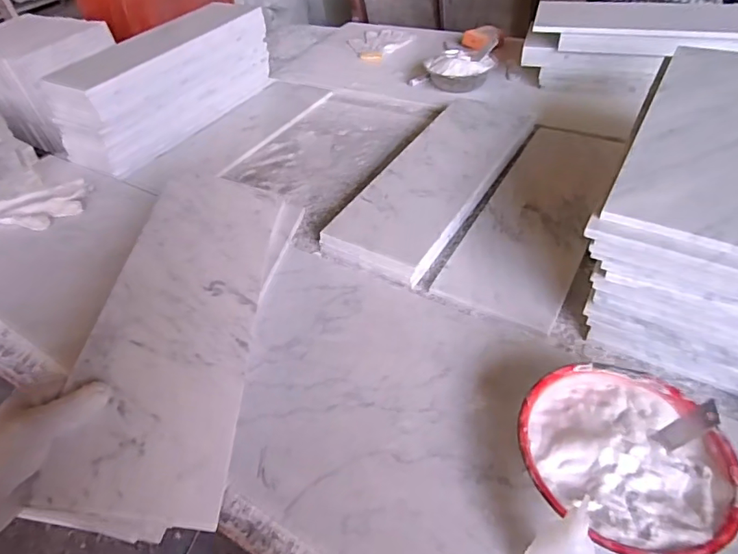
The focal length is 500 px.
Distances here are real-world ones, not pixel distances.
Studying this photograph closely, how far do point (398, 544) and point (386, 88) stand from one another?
92.6cm

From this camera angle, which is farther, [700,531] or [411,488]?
[411,488]

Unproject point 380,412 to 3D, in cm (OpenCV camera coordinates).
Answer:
(1.0, 14.1, 53.7)

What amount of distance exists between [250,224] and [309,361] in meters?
0.205

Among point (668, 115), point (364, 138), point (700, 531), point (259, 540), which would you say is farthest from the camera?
point (364, 138)

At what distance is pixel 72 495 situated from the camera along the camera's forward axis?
37.2cm

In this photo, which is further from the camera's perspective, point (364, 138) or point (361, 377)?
point (364, 138)

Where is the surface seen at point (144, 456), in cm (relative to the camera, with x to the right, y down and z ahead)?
(-18.7, 14.7, 41.2)

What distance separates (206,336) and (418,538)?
27.6 centimetres

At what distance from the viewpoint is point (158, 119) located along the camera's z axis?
0.947 metres

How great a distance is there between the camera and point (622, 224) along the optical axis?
19.19 inches

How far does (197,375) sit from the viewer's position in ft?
1.559

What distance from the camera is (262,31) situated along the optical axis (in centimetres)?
110.3

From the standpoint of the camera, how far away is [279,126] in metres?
1.013

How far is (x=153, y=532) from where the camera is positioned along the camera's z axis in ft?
1.423

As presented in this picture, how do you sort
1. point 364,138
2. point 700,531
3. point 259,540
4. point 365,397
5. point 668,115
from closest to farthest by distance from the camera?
point 700,531, point 259,540, point 365,397, point 668,115, point 364,138

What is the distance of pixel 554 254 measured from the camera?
672 millimetres

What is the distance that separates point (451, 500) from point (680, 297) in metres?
0.296

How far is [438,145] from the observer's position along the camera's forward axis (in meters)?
0.842

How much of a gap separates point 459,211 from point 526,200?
0.384ft

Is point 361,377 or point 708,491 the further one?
point 361,377

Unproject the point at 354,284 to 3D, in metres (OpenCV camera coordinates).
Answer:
(-0.021, 0.009, 0.667)

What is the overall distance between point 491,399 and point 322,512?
0.204 metres
